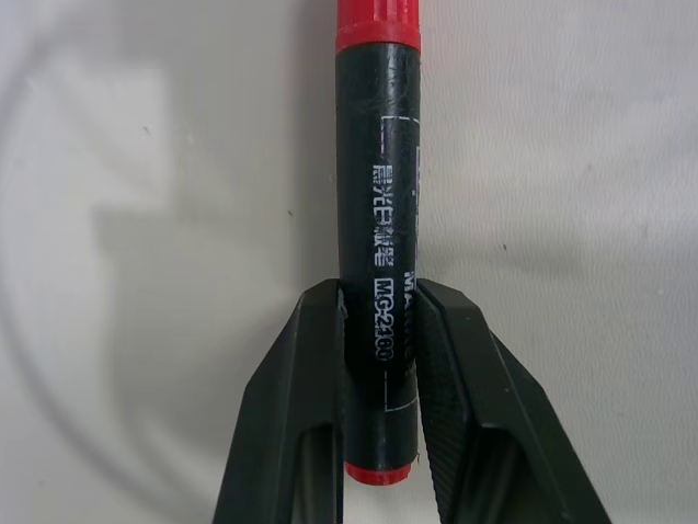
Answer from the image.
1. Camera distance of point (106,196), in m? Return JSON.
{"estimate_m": 0.114}
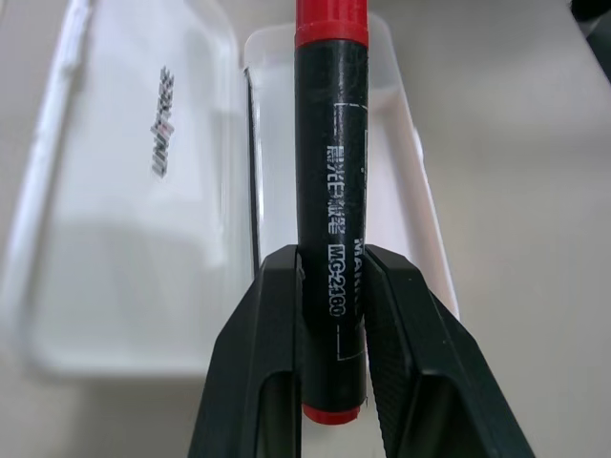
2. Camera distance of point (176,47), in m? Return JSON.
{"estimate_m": 0.185}
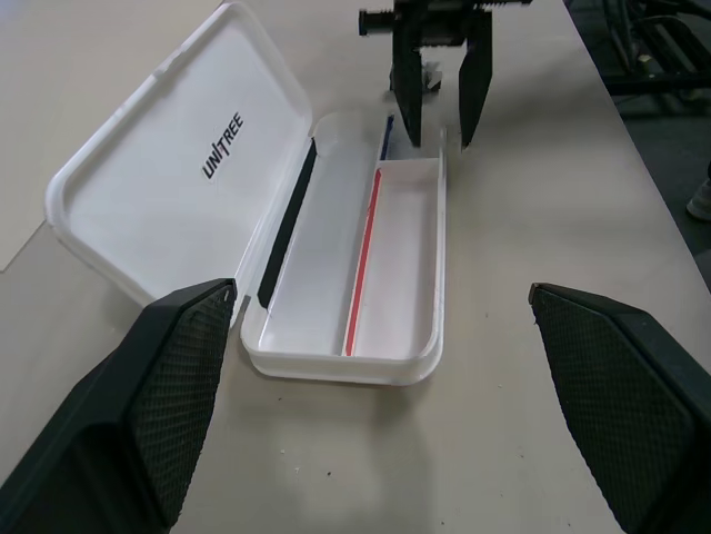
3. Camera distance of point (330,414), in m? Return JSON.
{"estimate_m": 0.179}
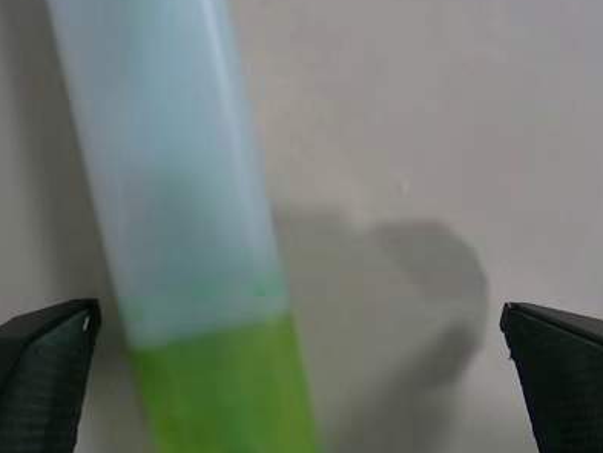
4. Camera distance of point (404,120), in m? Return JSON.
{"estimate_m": 0.109}
